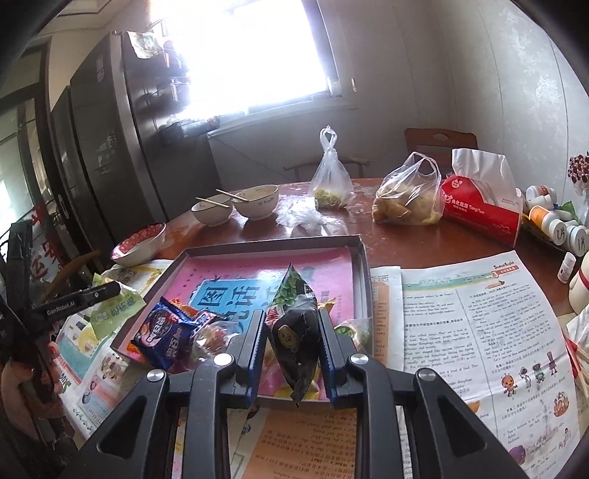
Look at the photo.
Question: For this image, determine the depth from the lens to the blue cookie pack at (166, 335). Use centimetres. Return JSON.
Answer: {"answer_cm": 19.3}

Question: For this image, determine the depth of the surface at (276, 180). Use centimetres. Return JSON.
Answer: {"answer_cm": 134.0}

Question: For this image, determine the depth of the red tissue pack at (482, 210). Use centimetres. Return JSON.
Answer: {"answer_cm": 28.4}

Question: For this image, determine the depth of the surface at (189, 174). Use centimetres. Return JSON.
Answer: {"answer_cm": 107.8}

